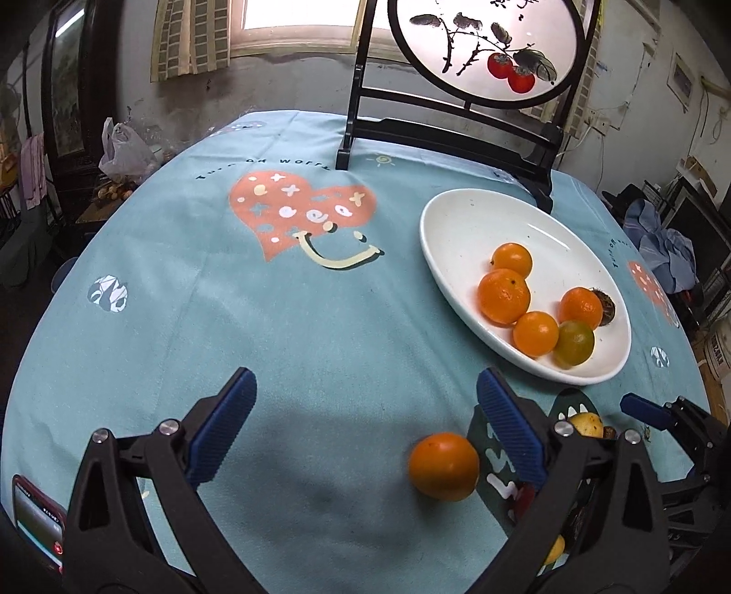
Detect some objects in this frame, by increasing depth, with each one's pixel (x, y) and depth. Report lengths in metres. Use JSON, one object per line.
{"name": "orange fruit", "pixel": [444, 466], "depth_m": 0.115}
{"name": "red fruit", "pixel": [527, 495], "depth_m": 0.118}
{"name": "orange fruit", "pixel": [535, 334], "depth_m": 0.172}
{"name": "orange fruit", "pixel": [504, 295], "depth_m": 0.191}
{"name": "orange fruit", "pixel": [581, 304], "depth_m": 0.194}
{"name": "orange fruit", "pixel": [515, 257], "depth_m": 0.221}
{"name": "blue cloth", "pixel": [249, 248], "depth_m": 0.223}
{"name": "red fruit", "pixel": [520, 79], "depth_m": 0.284}
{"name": "white bowl", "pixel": [460, 230], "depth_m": 0.288}

